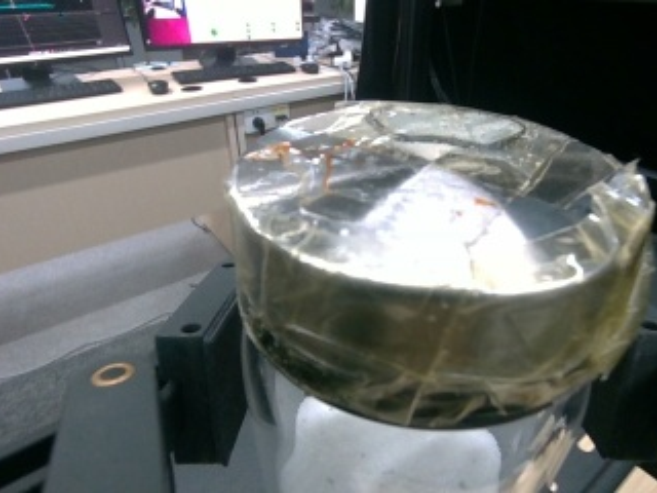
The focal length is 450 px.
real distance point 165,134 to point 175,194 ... 19cm.
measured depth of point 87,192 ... 131cm.
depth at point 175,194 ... 148cm.
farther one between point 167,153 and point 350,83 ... Point 350,83.
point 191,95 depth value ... 155cm.
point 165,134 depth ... 141cm.
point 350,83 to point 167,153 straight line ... 77cm.
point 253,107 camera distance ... 161cm.
